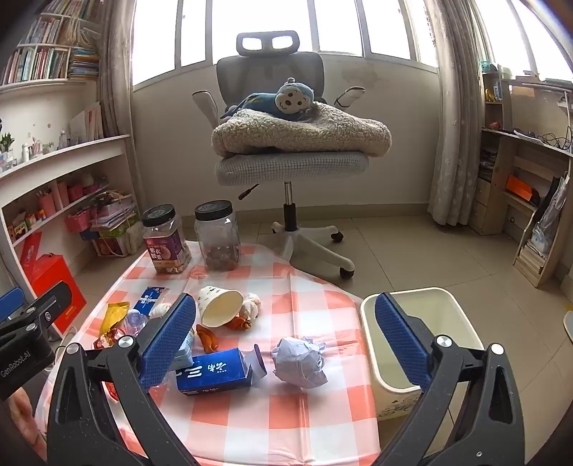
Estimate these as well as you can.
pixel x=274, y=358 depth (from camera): 0.252 m
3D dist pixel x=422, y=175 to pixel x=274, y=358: 1.532 m
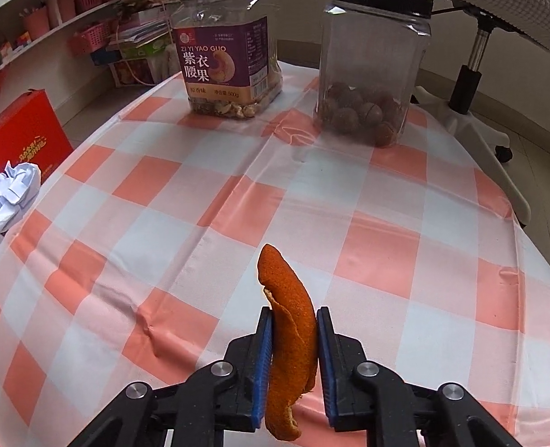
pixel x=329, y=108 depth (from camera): 0.260 m
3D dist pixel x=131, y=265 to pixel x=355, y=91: 0.241 m
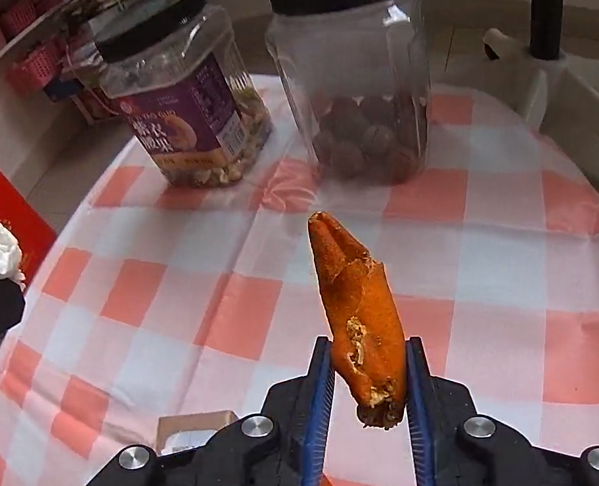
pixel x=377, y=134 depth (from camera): 0.274 m
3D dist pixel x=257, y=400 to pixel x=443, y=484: 0.182 m
